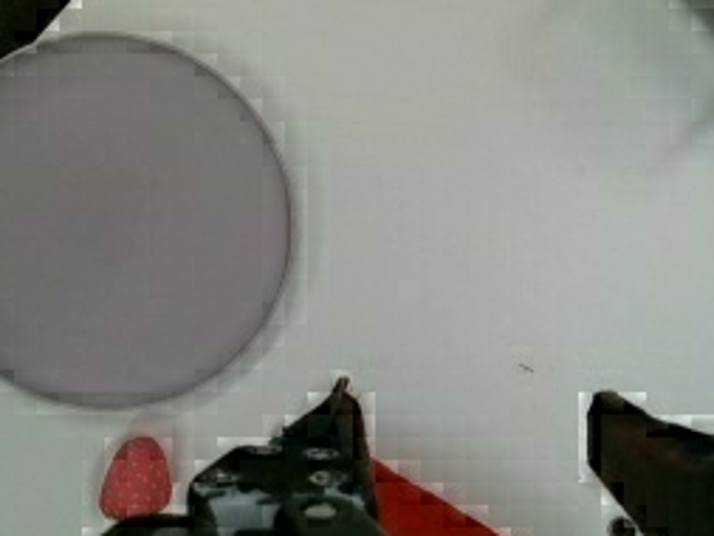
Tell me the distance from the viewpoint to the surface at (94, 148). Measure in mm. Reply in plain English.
It's roughly 428 mm from the lens.
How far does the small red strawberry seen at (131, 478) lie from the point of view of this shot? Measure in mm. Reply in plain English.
Approximately 447 mm.
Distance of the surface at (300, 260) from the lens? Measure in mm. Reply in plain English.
I'd say 458 mm.
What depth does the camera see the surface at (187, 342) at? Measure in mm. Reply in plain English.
Maybe 440 mm.
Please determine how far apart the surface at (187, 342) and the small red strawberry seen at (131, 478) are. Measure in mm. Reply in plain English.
The distance is about 78 mm.
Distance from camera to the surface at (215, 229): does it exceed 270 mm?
Yes.
